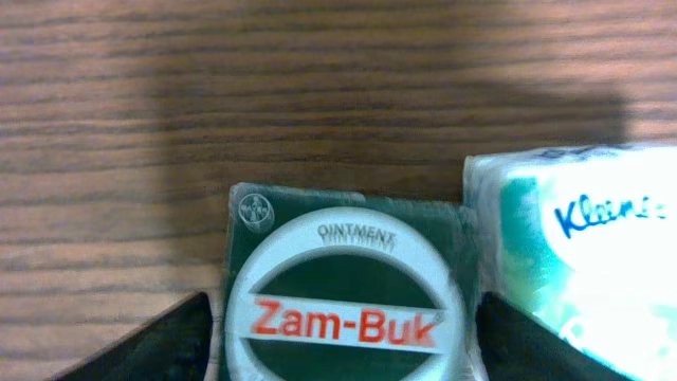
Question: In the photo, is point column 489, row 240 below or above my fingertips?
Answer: above

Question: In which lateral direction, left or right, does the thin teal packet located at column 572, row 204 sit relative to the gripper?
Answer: right

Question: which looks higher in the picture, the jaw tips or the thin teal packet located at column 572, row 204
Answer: the thin teal packet located at column 572, row 204

